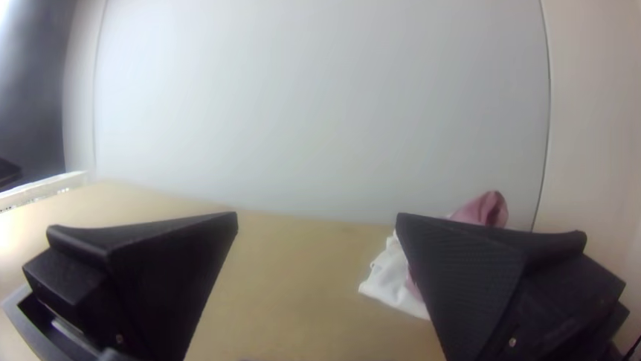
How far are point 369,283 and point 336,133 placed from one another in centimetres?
42.4

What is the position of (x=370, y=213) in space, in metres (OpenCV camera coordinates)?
(0.136, 0.091, 0.686)

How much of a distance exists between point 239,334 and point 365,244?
29.8 cm

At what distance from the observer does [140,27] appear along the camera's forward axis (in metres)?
0.710

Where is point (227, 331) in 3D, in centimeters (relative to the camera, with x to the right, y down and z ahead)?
(-10.6, 17.9, 24.6)

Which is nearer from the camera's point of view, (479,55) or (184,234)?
(184,234)

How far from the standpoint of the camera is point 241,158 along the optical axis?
72.3cm

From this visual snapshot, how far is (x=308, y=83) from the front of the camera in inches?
25.14

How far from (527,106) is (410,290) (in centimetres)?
64.0

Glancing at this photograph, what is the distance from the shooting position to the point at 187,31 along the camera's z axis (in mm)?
672

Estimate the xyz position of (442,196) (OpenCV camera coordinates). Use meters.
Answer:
(0.331, 0.049, 0.642)

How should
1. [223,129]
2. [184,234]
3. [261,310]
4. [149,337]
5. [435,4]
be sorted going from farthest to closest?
1. [223,129]
2. [435,4]
3. [261,310]
4. [184,234]
5. [149,337]

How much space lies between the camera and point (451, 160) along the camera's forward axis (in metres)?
0.617

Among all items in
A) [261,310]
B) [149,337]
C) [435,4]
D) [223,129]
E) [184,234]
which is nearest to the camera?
[149,337]

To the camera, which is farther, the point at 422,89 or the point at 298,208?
the point at 298,208

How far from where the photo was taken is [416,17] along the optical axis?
540 mm

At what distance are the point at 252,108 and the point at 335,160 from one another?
0.275 metres

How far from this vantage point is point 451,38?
53.7cm

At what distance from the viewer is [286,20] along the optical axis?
0.607m

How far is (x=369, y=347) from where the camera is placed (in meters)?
0.237

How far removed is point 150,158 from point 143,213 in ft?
1.246

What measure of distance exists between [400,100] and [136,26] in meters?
1.076
